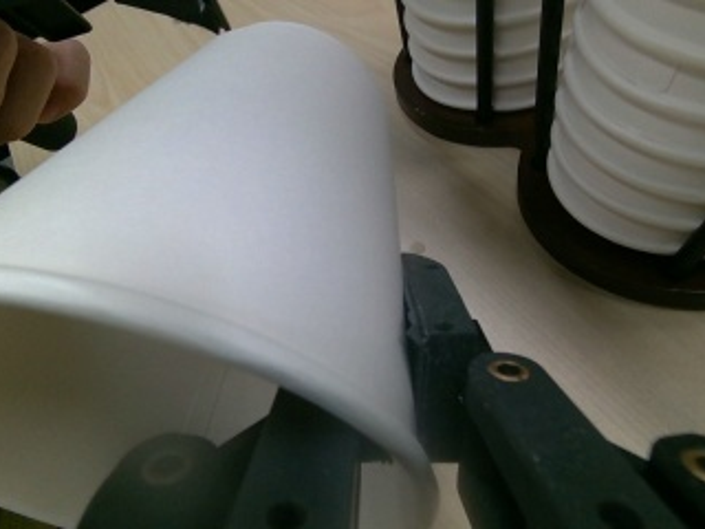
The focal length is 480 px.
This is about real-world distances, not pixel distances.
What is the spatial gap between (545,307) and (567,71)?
8.1 cm

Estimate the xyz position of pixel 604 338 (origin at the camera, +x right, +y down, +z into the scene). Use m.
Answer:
(0.087, 0.025, 0.165)

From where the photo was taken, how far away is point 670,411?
14.9cm

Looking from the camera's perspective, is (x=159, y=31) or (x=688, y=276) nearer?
(x=688, y=276)

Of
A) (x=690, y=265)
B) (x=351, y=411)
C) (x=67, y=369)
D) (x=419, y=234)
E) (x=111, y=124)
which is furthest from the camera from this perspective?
(x=419, y=234)

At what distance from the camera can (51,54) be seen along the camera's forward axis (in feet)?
0.612

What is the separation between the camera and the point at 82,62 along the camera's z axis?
7.89 inches

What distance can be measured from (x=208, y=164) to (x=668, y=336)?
0.527ft

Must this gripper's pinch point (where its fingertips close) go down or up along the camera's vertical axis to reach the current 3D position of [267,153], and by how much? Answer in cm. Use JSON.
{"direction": "up", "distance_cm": 2.5}

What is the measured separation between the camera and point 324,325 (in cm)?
6.4

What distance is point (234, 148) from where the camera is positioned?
0.079 metres

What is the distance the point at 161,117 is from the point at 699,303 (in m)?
0.171

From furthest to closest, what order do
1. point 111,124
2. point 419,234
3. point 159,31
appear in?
point 159,31 → point 419,234 → point 111,124

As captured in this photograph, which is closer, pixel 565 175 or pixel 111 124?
pixel 111 124

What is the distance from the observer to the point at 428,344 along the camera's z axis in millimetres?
76

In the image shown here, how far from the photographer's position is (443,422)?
2.95 inches

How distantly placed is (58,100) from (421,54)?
0.525 ft

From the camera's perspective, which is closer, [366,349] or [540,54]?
[366,349]

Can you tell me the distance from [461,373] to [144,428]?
8.8 cm

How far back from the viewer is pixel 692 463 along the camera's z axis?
0.178 feet

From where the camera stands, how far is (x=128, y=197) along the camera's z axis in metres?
0.064

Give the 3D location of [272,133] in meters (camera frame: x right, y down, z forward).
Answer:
(-0.015, -0.024, 0.087)

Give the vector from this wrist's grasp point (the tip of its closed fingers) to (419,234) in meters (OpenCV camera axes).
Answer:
(0.021, -0.019, 0.094)

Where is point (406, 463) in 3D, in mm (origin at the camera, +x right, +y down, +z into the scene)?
(7, 28, 67)

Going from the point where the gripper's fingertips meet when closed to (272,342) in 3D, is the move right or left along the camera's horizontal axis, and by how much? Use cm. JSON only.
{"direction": "left", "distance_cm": 1.7}

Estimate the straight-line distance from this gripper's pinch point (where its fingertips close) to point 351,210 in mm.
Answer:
31
